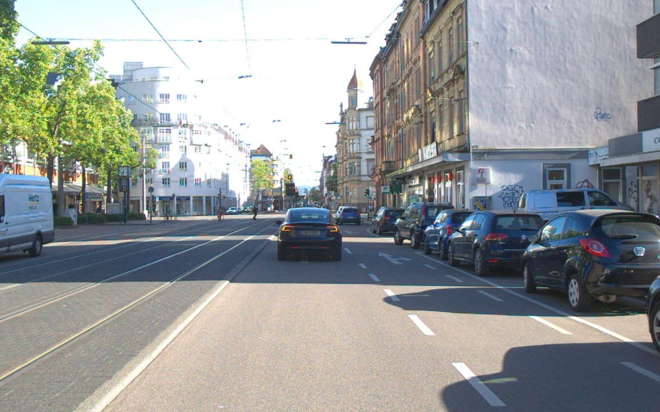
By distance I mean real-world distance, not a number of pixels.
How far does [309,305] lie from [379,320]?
1571 mm

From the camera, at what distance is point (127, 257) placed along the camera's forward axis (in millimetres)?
20033

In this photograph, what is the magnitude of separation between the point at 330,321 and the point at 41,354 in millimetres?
3828

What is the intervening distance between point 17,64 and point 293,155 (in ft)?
74.4

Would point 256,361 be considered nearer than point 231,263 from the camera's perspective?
Yes

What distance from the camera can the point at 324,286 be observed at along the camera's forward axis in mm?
13460

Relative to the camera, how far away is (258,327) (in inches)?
358

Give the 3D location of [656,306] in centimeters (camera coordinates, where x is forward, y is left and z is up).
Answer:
(748, -357, -105)

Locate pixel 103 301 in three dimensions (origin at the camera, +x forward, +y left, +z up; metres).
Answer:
(11.33, 3.75, -1.52)

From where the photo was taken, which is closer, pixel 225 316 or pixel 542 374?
pixel 542 374

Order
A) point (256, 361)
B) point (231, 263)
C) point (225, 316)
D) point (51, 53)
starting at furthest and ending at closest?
point (51, 53) → point (231, 263) → point (225, 316) → point (256, 361)

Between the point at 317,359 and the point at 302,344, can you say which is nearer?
the point at 317,359

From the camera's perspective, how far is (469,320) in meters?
9.74

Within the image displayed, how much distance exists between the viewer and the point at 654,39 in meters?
26.8

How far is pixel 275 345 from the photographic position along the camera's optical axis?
26.6 ft

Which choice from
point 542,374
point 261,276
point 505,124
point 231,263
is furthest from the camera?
point 505,124

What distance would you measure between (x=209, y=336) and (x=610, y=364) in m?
4.66

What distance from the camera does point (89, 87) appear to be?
218 ft

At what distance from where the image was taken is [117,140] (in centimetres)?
6656

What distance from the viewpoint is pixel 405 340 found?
330 inches

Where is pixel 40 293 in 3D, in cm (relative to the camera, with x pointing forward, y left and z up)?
(1233, 523, -151)

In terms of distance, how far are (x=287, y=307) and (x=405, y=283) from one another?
404cm

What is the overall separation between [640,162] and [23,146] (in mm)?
51554
